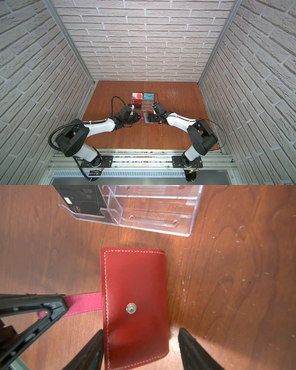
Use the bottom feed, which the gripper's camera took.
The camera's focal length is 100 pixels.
Need the left-right offset of the silver snap stud at (131, 307) wrt the fingertips. Answer: left: 0.3 inches
For alignment with the silver snap stud at (131, 307), how much vertical motion in the tool frame does the gripper need? Answer: up: 0.9 inches
How far should the end effector advance along its axis to be level with the silver snap stud at (131, 307)? Answer: roughly 0.3 inches
